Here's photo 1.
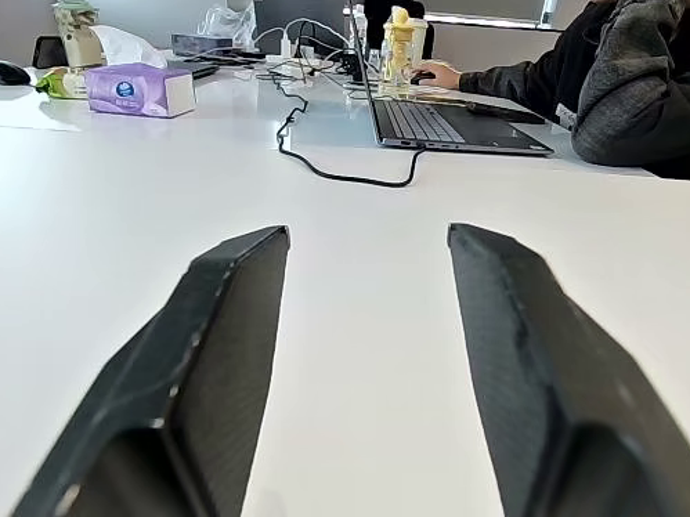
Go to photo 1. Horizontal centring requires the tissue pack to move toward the right.
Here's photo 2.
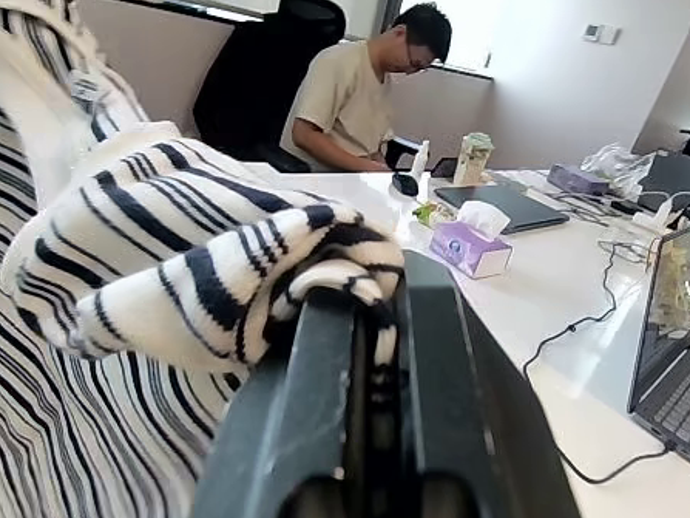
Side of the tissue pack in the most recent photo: right.
